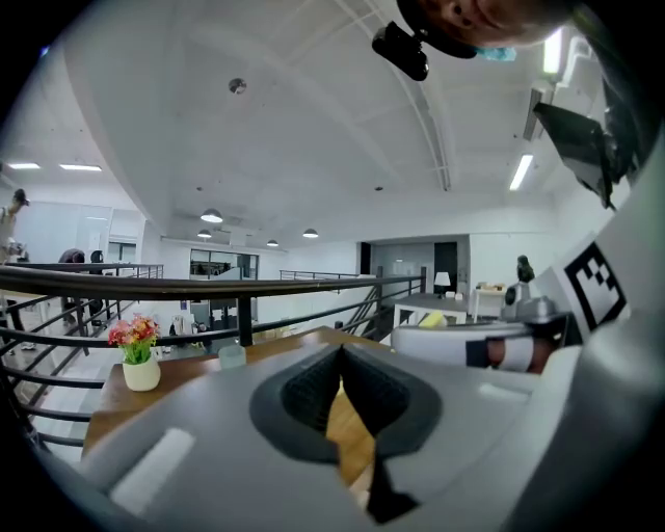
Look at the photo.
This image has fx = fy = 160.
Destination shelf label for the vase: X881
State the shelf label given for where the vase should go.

The vase should go to the shelf labelled X881.

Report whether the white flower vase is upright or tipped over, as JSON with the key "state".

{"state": "upright"}

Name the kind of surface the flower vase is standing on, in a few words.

A brown wooden tabletop

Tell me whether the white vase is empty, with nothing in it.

No, the white vase has flowers in it.

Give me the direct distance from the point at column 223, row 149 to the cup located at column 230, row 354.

3.76 m.

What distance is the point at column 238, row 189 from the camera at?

3.79 m.

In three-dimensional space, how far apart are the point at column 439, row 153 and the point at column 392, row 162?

1.01 m.

